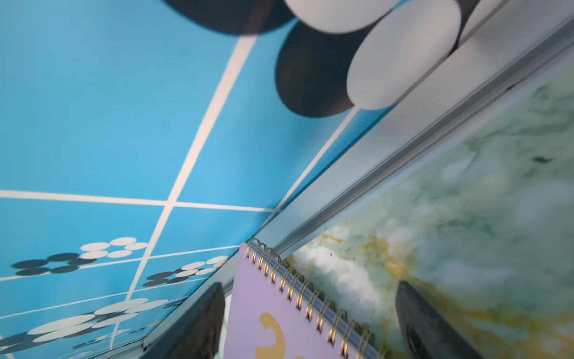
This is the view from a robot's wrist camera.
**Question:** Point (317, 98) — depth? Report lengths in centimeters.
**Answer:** ~10.9 centimeters

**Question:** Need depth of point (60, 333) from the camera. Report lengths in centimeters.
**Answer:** ~33.5 centimeters

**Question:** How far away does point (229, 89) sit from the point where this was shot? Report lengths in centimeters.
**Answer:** ~9.1 centimeters

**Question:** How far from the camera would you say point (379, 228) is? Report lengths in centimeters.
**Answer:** ~10.3 centimeters

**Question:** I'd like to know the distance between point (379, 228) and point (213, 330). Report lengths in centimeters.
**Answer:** ~8.1 centimeters

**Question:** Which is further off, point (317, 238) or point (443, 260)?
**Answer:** point (317, 238)

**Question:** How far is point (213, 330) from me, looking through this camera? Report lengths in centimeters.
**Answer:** ~9.0 centimeters

